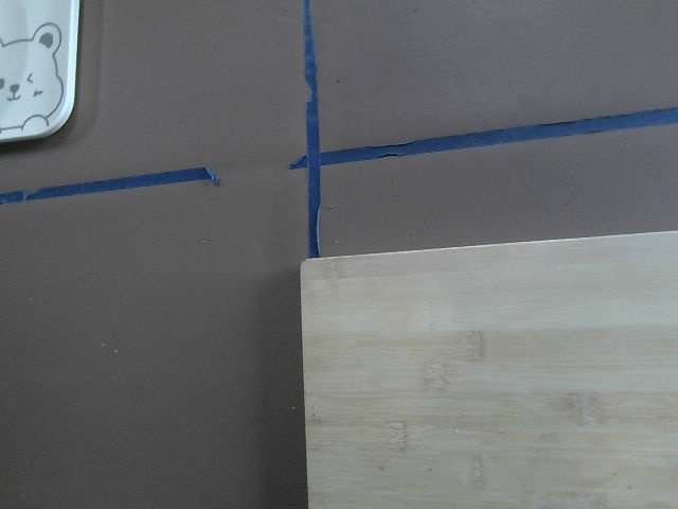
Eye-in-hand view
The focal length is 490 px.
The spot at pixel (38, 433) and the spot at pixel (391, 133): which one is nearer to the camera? In the depth comparison of the spot at pixel (38, 433) and the spot at pixel (391, 133), the closer one is the spot at pixel (391, 133).
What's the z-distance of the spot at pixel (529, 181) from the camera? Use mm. Seen from the camera, the spot at pixel (529, 181) lies at a depth of 321 millimeters.
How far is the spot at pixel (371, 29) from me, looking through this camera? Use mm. The spot at pixel (371, 29) appears at a camera distance of 360 millimeters.
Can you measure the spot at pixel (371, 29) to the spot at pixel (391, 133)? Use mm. The estimated distance from the spot at pixel (391, 133) to the spot at pixel (371, 29) is 81 millimeters.
